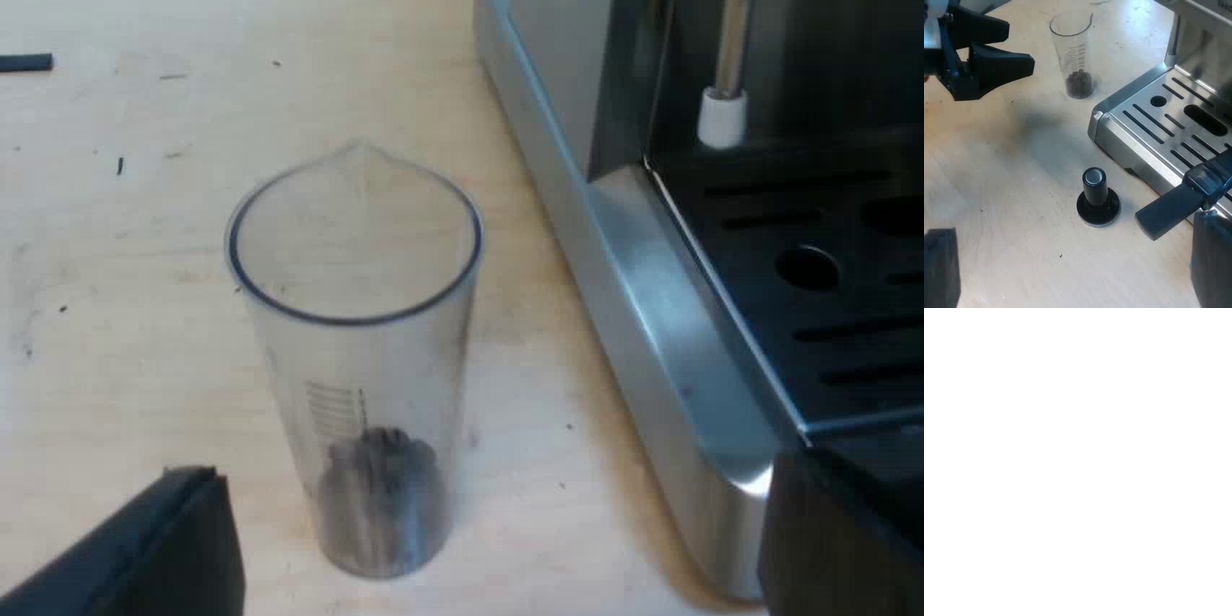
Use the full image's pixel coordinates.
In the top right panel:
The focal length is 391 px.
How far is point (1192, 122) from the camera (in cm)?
44.6
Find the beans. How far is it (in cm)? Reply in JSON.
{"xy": [1079, 83], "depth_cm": 54.3}
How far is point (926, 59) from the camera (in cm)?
37.9
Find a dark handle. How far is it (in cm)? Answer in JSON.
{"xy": [1190, 199], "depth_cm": 27.9}
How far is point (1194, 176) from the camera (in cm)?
28.3
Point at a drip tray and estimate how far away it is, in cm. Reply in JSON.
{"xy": [1164, 109], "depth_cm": 46.2}
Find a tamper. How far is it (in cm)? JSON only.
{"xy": [1097, 199], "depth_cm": 42.5}
